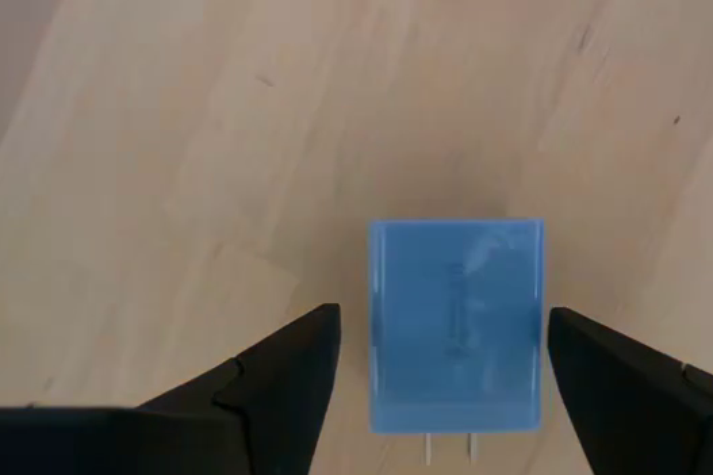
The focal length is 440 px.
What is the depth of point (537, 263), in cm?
10.7
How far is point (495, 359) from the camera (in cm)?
10.8
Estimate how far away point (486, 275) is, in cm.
10.7
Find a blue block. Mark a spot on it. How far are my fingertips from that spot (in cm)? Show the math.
Where the fingertips would meet: pixel (442, 324), depth ≈ 11.0 cm
Blue block: pixel (459, 325), depth ≈ 10.7 cm
Forward = object depth - fingertip depth = 10.7 - 11.0 = -0.3 cm
Right of the fingertips ≈ 0.4 cm
Down from the fingertips ≈ 0.0 cm
Total distance = √(forward² + right² + down²) = √((-0.3)² + 0.4² + 0.0²) = 0.5 cm
